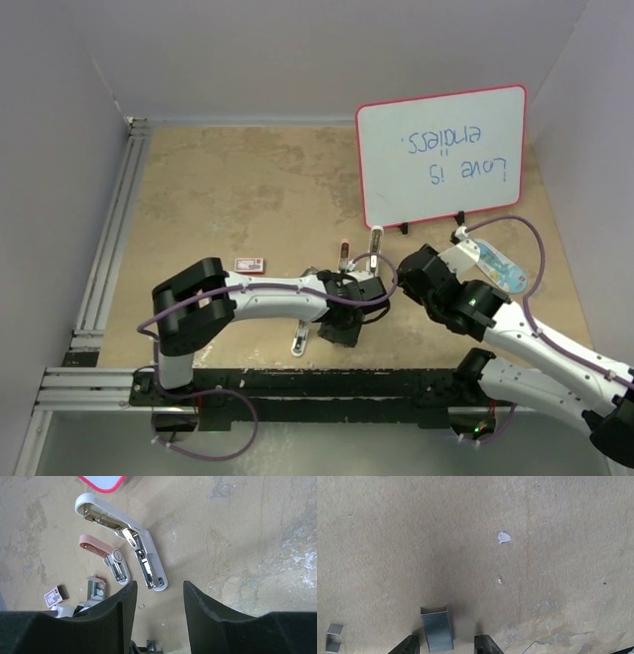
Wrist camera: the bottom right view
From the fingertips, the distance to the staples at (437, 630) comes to 0.9 cm.
